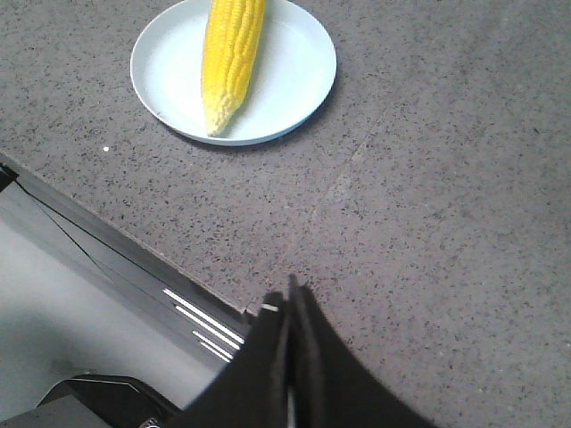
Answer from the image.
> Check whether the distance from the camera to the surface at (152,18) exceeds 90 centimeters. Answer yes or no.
No
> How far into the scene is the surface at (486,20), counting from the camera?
45.8 centimeters
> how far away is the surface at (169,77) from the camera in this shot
40.9 centimeters
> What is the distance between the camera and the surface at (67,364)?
112.0 centimeters
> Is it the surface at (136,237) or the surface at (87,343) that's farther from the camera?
The surface at (87,343)
